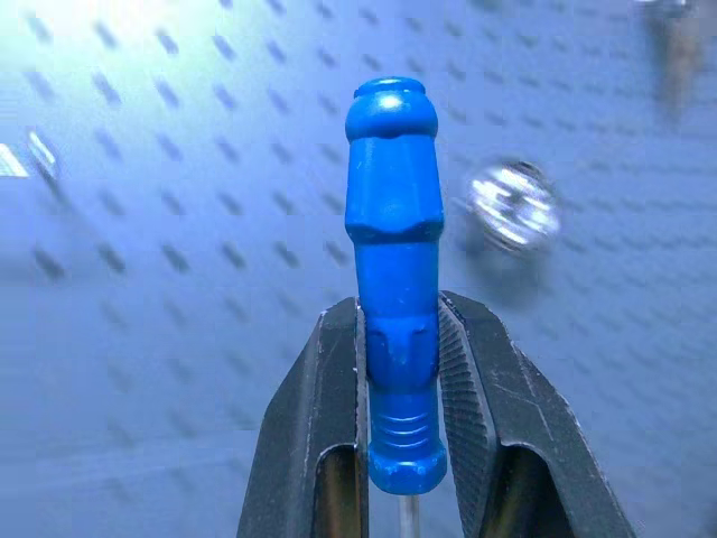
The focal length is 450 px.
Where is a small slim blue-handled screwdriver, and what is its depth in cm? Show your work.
Pixel: (394, 206)
Edge pixels: (392, 77), (398, 494)
Span in the image = sqrt((398 - 392)^2 + (494 - 77)^2) = 417 px
Actual span ≈ 9.0 cm
Distance from the camera = focal length * actual span / span in the image = 450 * 9.0 / 417 = 9.7 cm
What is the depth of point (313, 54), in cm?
22.5
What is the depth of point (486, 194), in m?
0.227
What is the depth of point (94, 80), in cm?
19.6
